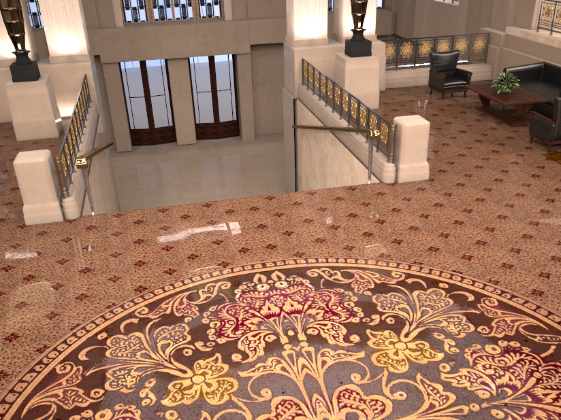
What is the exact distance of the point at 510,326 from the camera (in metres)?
5.20

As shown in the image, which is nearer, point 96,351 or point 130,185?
point 96,351

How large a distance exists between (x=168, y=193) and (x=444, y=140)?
841cm

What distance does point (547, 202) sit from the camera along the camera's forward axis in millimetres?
7549

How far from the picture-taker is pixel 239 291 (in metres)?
5.88

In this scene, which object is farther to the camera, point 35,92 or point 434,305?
point 35,92

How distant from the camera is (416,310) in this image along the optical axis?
5.48m

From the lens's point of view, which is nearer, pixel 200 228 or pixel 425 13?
pixel 200 228

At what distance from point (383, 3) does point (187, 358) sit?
17.6m

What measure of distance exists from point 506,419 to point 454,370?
24.0 inches

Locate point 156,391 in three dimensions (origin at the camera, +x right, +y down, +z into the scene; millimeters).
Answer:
(-969, 1412, 4573)

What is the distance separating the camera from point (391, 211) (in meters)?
7.48

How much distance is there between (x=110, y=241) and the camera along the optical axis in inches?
274

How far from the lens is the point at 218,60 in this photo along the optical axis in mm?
19202

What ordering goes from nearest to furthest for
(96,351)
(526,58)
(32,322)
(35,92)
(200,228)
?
(96,351) < (32,322) < (200,228) < (35,92) < (526,58)

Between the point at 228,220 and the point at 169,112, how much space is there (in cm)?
1296

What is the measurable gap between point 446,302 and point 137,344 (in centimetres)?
287

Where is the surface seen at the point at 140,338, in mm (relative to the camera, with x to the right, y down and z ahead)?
(-1235, 1131, 5218)

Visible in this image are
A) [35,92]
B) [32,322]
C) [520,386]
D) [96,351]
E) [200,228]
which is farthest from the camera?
[35,92]

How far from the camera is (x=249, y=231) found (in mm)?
7076

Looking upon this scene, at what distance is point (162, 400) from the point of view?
14.7 feet

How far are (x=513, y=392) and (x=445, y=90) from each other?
8.68 metres

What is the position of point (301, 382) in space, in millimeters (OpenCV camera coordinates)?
(163, 1357, 4602)
